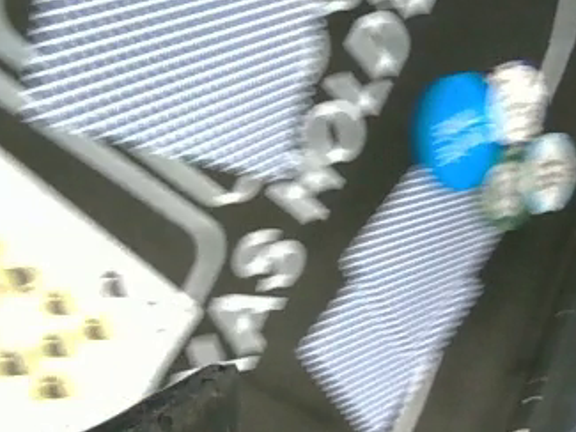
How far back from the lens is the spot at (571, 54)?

~15.4 in

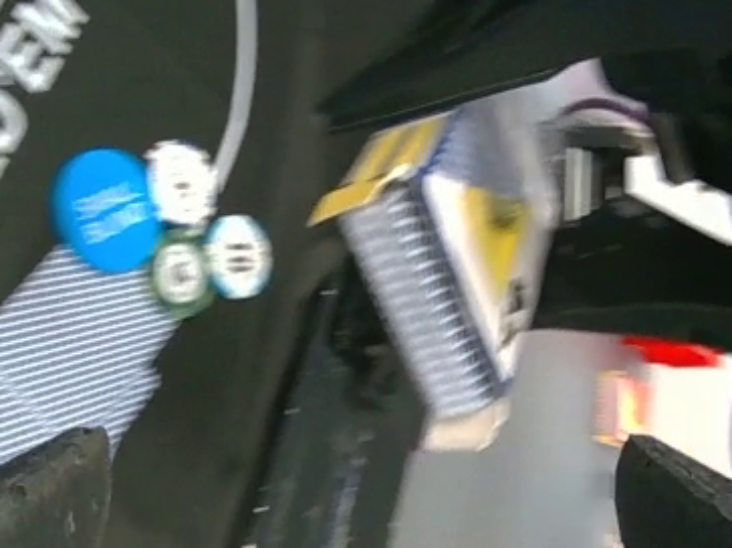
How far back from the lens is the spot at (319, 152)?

~19.2 in

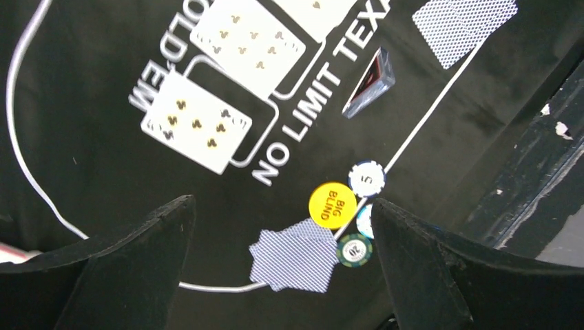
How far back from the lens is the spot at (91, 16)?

~10.1 in

